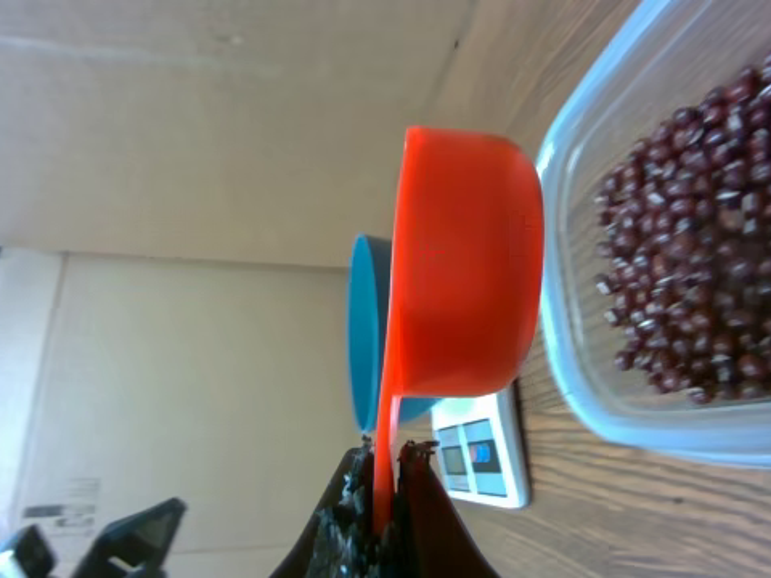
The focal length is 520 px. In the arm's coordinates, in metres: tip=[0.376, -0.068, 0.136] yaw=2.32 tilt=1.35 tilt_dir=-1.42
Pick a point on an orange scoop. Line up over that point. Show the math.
Orange scoop: pixel (469, 195)
Spot straight below the gripper: (722, 460)
Error right in the image ≈ 0.007 m (as if seen from straight overhead; perspective puts the point's pixel left of the landing spot)
Error up in the image ≈ 0.052 m
Image right, in the arm's axes = (cos(yaw), sin(yaw)) = (cos(2.32), sin(2.32)) = (-0.681, 0.732)
Image up, in the arm's axes = (-sin(yaw), cos(yaw)) = (-0.732, -0.681)
Move = error right * image right + error up * image up = 0.007 * (-0.681, 0.732) + 0.052 * (-0.732, -0.681) = (-0.043, -0.030) m
New position = tip + move = (0.376, -0.068) + (-0.043, -0.030) = (0.333, -0.098) m
Length of the move = sqrt((-0.043)^2 + (-0.030)^2) = 0.052 m
Lined up before moving (within 0.02 m)? 0.052 >= 0.02, so no
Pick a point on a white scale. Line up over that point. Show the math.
White scale: pixel (476, 427)
Spot straight below the gripper: (722, 460)
Error right in the image ≈ -0.288 m
Error up in the image ≈ -0.025 m (as if seen from straight overhead; perspective puts the point's pixel above the landing spot)
Image right, in the arm's axes = (cos(yaw), sin(yaw)) = (cos(2.32), sin(2.32)) = (-0.681, 0.732)
Image up, in the arm's axes = (-sin(yaw), cos(yaw)) = (-0.732, -0.681)
Move = error right * image right + error up * image up = -0.288 * (-0.681, 0.732) + (-0.025) * (-0.732, -0.681) = (0.214, -0.194) m
New position = tip + move = (0.376, -0.068) + (0.214, -0.194) = (0.590, -0.262) m
Length of the move = sqrt(0.214^2 + (-0.194)^2) = 0.289 m
Lined up before moving (within 0.02 m)? 0.289 >= 0.02, so no
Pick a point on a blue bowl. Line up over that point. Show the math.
Blue bowl: pixel (373, 249)
Spot straight below the gripper: (722, 460)
Error right in the image ≈ -0.281 m
Error up in the image ≈ 0.108 m
Image right, in the arm's axes = (cos(yaw), sin(yaw)) = (cos(2.32), sin(2.32)) = (-0.681, 0.732)
Image up, in the arm's axes = (-sin(yaw), cos(yaw)) = (-0.732, -0.681)
Move = error right * image right + error up * image up = -0.281 * (-0.681, 0.732) + 0.108 * (-0.732, -0.681) = (0.112, -0.279) m
New position = tip + move = (0.376, -0.068) + (0.112, -0.279) = (0.488, -0.347) m
Length of the move = sqrt(0.112^2 + (-0.279)^2) = 0.301 m
Lined up before moving (within 0.02 m)? 0.301 >= 0.02, so no
